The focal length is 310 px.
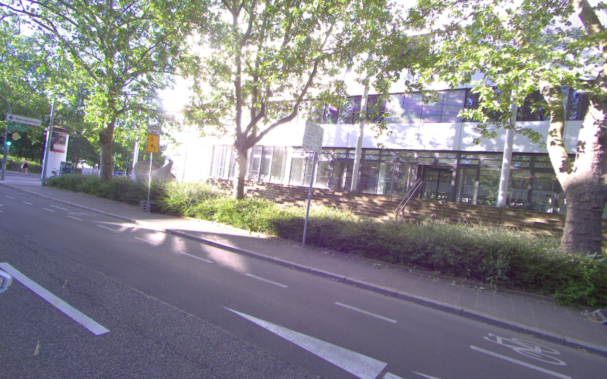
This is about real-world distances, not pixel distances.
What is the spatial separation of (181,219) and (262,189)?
8900 millimetres

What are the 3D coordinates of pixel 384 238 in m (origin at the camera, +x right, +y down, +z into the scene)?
(2.20, 1.07, 8.56)

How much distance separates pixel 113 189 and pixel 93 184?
7.99 feet

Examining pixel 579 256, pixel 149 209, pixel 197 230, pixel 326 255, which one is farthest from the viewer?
pixel 149 209

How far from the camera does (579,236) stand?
21.9 feet

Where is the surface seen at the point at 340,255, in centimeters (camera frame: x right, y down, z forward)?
(99, 156, 880)

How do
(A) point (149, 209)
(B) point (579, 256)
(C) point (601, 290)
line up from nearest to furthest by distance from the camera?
1. (C) point (601, 290)
2. (B) point (579, 256)
3. (A) point (149, 209)

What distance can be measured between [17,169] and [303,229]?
44229mm

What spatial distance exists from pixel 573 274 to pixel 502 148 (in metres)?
13.9

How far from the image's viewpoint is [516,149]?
1756 centimetres

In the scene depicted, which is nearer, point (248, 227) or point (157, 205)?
point (248, 227)

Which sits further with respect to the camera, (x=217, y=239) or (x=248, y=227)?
(x=248, y=227)

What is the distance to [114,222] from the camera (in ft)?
33.9

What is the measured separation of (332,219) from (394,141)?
1286 centimetres

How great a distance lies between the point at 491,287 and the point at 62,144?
29.7m

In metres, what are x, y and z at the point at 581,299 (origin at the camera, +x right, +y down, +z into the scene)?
(5.41, 1.92, 6.10)

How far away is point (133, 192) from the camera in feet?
47.2

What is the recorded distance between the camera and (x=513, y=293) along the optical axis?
6629 mm

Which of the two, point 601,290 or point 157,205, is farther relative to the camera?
point 157,205

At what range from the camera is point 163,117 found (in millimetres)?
18991

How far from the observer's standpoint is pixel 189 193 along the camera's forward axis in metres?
12.8

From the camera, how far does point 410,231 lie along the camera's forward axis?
9175 mm

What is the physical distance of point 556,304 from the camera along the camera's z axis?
6228 mm
